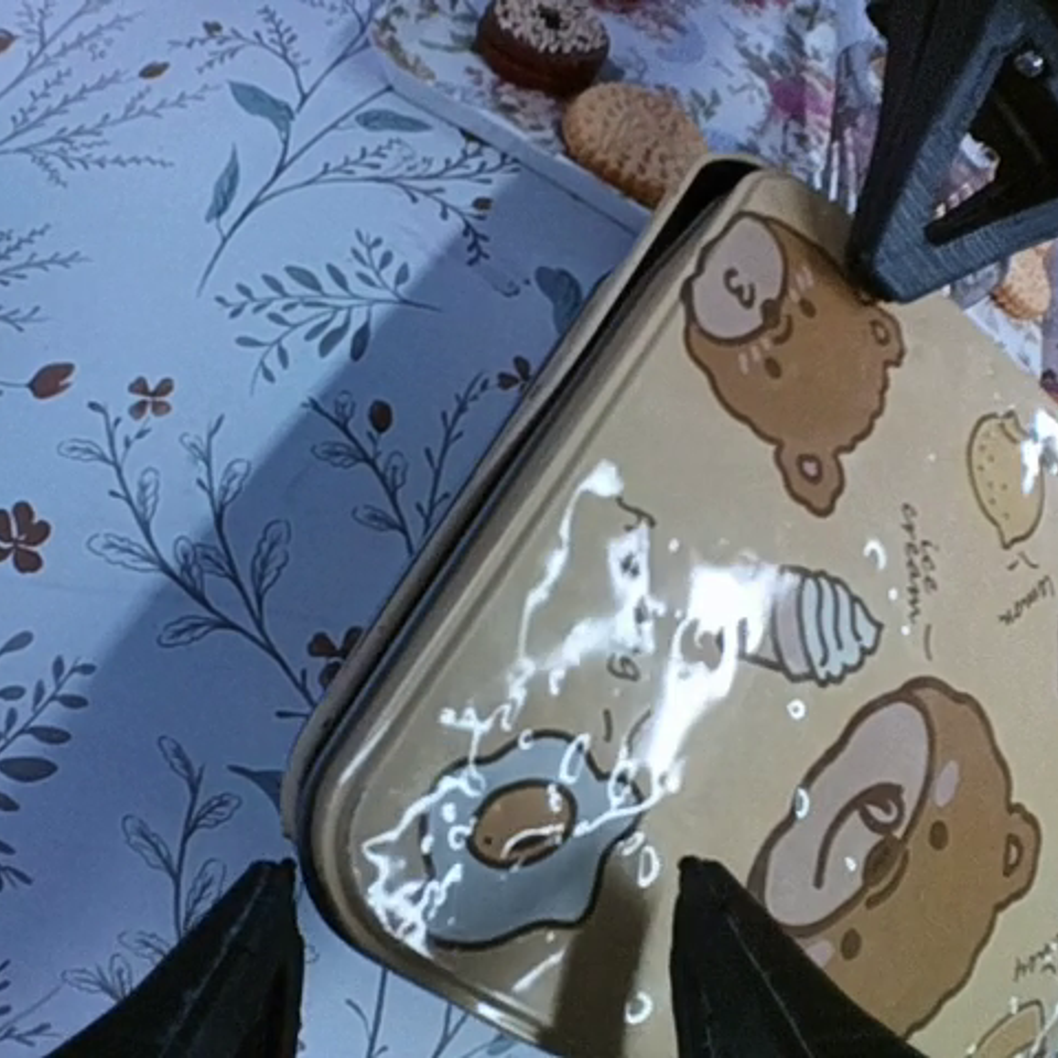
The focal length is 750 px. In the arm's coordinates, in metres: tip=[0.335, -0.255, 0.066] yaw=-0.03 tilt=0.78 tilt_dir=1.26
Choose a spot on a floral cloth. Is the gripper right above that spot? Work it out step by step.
Floral cloth: at (170, 320)
Going straight down, the gripper lands at: (487, 899)
Gap right in the picture ≈ -0.064 m
Gap up in the picture ≈ 0.118 m
Picture right, in the arm's axes = (cos(yaw), sin(yaw)) = (cos(-0.03), sin(-0.03)) = (1.000, -0.030)
Picture up, in the arm's axes = (-sin(yaw), cos(yaw)) = (0.030, 1.000)
Move = gap right × picture right + gap up × picture up = -0.064 × (1.000, -0.030) + 0.118 × (0.030, 1.000) = (-0.060, 0.120) m
Goal = tip + move = (0.335, -0.255) + (-0.060, 0.120) = (0.275, -0.135) m
Distance to move = √((-0.060)² + 0.120²) = 0.134 m
Lined up (within 0.02 m)? 0.134 ≥ 0.02, so no
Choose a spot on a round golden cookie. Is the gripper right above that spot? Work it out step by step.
Round golden cookie: at (631, 133)
Going straight down, the gripper lands at: (487, 899)
Gap right in the picture ≈ 0.059 m
Gap up in the picture ≈ 0.197 m
Picture right, in the arm's axes = (cos(yaw), sin(yaw)) = (cos(-0.03), sin(-0.03)) = (1.000, -0.030)
Picture up, in the arm's axes = (-sin(yaw), cos(yaw)) = (0.030, 1.000)
Move = gap right × picture right + gap up × picture up = 0.059 × (1.000, -0.030) + 0.197 × (0.030, 1.000) = (0.065, 0.195) m
Goal = tip + move = (0.335, -0.255) + (0.065, 0.195) = (0.400, -0.060) m
Distance to move = √(0.065² + 0.195²) = 0.206 m
Lined up (within 0.02 m)? 0.206 ≥ 0.02, so no
